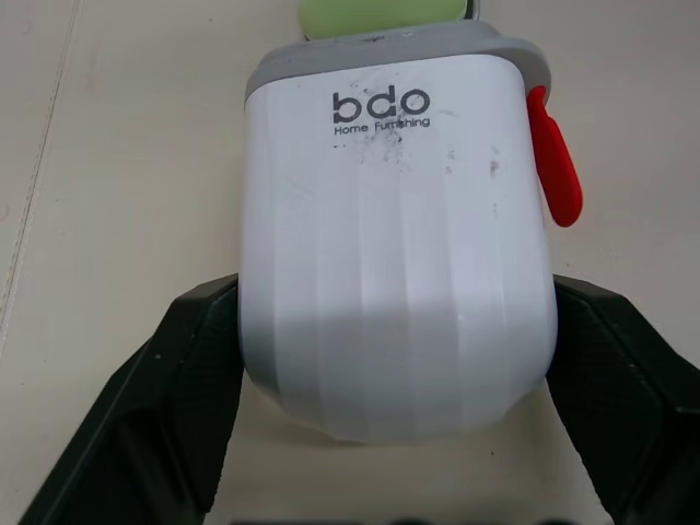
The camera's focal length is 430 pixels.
Input: From where this photo was taken, how far away is the point at column 399, row 334, in centimeters? Round it. Don't use digits.
Output: Seven centimetres
Input: From the camera, how far is the point at column 345, row 198, in centimeters? Round it. Don't use digits.
Output: Eight centimetres
Input: What distance separates the point at column 288, row 203 from the camera, in centimeters? Round it. Don't use digits.
Output: Eight centimetres
Input: At what distance from the camera does the point at column 490, row 457 appear, in centimeters? Round it. Don't use digits.
Output: Eight centimetres
Input: At what distance from the camera does the point at column 218, row 477 appear, in centimeters? Round it. Don't use digits.
Output: Seven centimetres
Input: Roughly how much farther back than the point at column 335, row 259 is the point at column 49, row 65, in centimeters? Round it. Don't use digits.
Output: Nine centimetres
Input: Between the point at column 335, row 259 and the point at column 490, row 457, what's the distance, in centimeters? Round it. Don't use digits.
Output: Five centimetres
